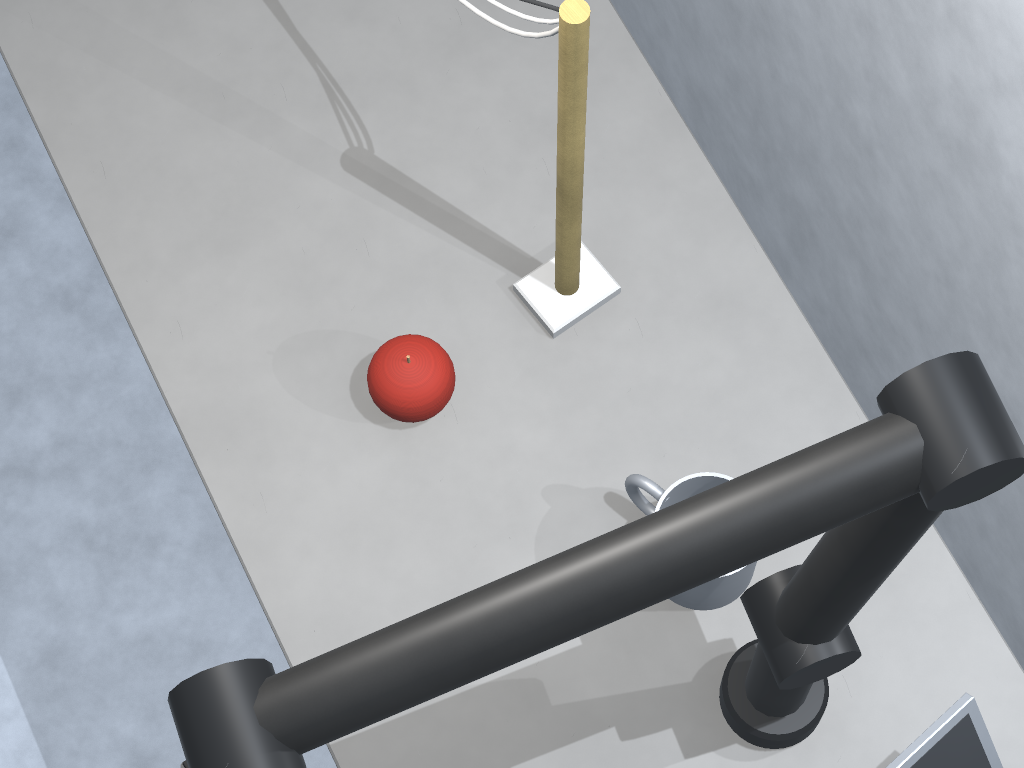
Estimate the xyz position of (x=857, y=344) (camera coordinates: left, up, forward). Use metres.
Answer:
(-0.371, 0.042, 2.224)

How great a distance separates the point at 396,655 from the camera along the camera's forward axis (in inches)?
45.26

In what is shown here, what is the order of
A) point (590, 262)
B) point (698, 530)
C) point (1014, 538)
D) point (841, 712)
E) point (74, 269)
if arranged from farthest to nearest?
point (74, 269)
point (1014, 538)
point (590, 262)
point (841, 712)
point (698, 530)

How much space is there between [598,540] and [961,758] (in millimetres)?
446

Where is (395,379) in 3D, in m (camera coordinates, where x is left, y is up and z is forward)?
(0.093, 0.004, 1.660)

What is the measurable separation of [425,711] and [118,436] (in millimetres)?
973

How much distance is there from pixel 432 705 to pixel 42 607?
3.006 ft

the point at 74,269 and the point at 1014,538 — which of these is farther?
the point at 74,269

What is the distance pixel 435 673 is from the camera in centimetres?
114.8

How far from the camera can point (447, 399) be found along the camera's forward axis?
1683 mm

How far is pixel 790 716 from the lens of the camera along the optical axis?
1576 millimetres

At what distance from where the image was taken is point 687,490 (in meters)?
1.625

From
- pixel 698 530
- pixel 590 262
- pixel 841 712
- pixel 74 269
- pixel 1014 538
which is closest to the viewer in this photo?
pixel 698 530

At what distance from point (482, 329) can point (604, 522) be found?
0.199 meters

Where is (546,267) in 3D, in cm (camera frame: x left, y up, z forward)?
(-2.9, 9.9, 175.2)

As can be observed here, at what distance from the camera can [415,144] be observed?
1.817 meters

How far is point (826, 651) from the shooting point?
1.398 meters

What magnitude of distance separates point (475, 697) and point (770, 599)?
30.5 cm

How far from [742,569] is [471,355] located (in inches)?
12.28

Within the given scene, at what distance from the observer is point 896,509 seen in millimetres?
1203

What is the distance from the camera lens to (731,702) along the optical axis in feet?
5.187

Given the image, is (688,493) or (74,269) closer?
(688,493)
